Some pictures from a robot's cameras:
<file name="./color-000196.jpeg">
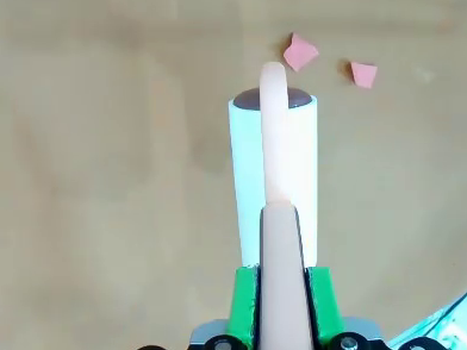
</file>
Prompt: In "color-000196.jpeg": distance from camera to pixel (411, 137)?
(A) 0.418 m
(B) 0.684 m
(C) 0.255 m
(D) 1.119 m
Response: A

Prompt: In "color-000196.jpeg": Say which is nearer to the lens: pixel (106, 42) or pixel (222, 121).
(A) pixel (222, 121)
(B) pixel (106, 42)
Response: B

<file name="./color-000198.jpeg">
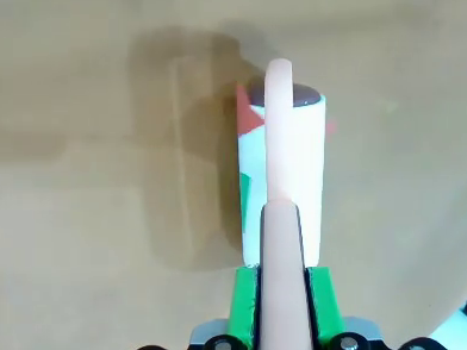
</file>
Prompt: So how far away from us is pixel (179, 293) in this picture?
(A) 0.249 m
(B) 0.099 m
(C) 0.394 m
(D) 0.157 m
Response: A

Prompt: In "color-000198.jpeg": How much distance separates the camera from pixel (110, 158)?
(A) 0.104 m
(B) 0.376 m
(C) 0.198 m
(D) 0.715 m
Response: C

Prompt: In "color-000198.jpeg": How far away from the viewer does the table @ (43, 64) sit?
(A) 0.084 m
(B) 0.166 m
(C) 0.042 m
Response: B

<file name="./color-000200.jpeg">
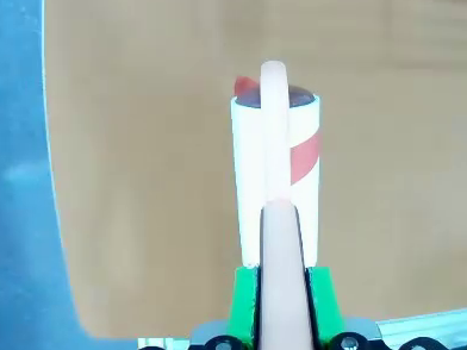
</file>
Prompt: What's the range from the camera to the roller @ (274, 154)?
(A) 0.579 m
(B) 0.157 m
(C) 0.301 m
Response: B

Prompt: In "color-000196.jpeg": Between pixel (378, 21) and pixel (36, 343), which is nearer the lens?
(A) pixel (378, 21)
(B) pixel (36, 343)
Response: B

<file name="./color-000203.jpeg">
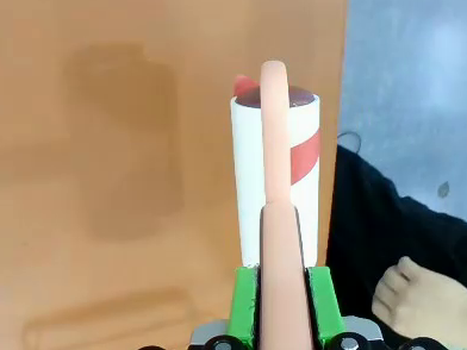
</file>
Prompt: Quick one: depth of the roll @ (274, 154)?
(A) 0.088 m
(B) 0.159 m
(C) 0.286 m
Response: B

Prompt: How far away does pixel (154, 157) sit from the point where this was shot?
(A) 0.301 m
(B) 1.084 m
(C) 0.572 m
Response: A

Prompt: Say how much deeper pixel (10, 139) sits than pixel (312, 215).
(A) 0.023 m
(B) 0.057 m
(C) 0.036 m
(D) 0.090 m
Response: B

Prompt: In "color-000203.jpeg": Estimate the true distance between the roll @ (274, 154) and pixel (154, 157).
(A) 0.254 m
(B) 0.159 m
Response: B

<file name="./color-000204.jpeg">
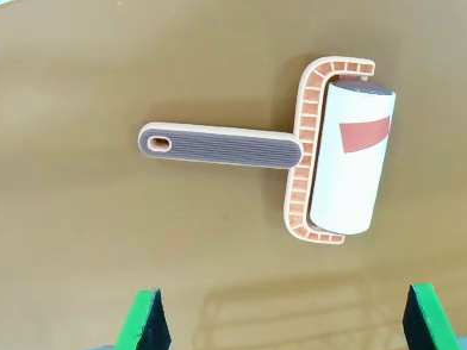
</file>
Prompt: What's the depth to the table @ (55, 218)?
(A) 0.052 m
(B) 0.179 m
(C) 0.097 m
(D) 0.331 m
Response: D

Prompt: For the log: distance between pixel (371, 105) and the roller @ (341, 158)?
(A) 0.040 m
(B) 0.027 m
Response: A

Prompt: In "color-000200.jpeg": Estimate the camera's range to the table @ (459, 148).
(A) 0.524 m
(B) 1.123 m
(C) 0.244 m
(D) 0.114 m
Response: A

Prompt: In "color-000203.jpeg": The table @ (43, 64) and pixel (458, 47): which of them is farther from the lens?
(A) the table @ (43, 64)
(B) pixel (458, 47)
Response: B

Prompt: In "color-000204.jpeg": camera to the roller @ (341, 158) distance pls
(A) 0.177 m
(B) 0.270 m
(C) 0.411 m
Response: B

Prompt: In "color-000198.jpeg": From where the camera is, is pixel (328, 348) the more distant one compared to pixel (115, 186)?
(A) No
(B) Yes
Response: A

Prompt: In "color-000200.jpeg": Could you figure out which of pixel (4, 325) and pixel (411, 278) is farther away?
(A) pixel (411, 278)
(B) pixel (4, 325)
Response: B

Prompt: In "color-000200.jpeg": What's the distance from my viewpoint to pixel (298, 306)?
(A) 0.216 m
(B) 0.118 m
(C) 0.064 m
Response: B

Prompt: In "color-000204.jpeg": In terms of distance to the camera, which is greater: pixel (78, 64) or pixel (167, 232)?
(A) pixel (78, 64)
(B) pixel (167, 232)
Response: B

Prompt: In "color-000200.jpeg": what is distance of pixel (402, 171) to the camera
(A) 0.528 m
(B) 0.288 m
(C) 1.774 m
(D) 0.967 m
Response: A

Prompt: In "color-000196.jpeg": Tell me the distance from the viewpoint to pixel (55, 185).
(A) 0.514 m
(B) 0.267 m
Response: B

